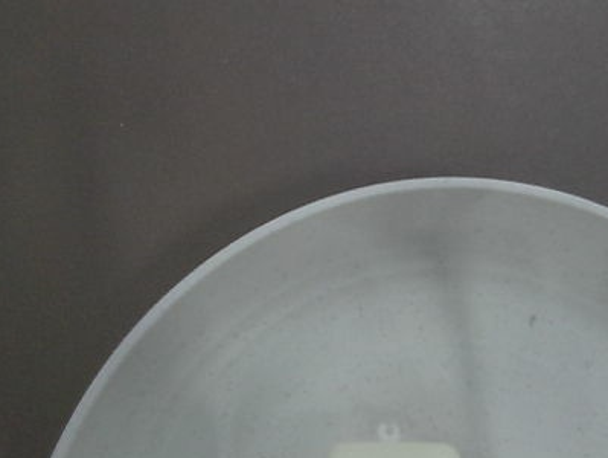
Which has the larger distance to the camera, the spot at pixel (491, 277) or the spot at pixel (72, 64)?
The spot at pixel (72, 64)
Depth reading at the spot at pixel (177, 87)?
Approx. 266 mm
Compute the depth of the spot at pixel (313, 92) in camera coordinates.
Approx. 265 mm
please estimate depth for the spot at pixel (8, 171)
Approx. 260 mm
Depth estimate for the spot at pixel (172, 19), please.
Approx. 272 mm
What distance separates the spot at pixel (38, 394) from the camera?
Approx. 241 mm
